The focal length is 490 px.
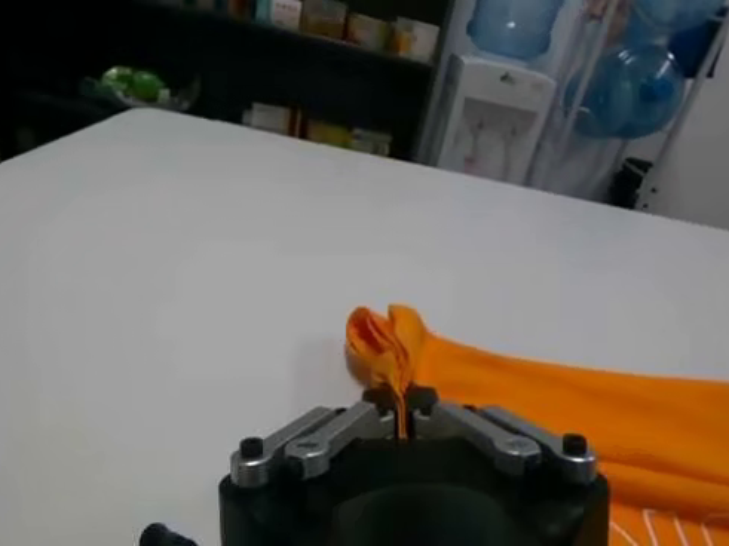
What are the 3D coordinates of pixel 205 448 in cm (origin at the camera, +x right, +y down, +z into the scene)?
(-6.4, 7.0, 19.5)

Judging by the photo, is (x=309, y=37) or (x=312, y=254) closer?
(x=312, y=254)

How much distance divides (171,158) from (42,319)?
10.69 inches

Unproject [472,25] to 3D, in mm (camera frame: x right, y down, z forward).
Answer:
(338, -769, 1527)

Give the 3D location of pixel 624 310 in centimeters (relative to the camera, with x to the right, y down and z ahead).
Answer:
(20.4, 3.0, 38.1)

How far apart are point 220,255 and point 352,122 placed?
5.452 feet

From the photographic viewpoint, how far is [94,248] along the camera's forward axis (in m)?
0.310

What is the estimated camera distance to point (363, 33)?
5.481 ft

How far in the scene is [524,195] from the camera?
1.998 ft

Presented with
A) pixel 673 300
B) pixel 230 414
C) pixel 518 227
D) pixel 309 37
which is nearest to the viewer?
pixel 230 414

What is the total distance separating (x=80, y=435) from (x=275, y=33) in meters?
1.595

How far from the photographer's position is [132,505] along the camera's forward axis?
0.554 ft

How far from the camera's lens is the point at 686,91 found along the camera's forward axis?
1.490 metres

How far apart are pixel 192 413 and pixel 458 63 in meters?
1.553

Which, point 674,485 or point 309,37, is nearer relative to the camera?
point 674,485

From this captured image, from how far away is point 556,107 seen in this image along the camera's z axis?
5.522ft

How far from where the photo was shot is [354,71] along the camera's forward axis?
1.810 metres

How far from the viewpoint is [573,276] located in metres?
0.419

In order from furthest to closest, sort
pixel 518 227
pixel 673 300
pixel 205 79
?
pixel 205 79 → pixel 518 227 → pixel 673 300

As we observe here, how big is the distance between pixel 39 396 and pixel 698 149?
2.268m

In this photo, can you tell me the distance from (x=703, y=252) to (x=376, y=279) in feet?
1.419

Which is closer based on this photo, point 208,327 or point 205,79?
point 208,327

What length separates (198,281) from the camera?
11.79 inches
